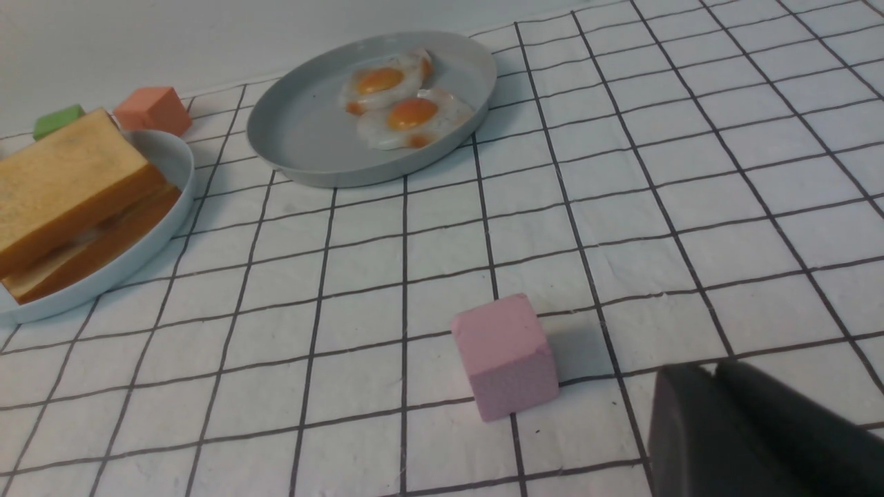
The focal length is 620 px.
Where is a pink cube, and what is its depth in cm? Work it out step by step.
Pixel: (507, 359)
Edges: (488, 304), (524, 408)
Size in the image = sqrt((524 - 488)^2 + (408 - 304)^2) = 110 px
True size ≈ 4.7 cm
Distance = focal length * true size / size in the image = 620 * 4.7 / 110 = 26.5 cm
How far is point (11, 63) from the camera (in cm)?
55.1
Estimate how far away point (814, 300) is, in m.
0.278
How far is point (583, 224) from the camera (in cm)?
34.2
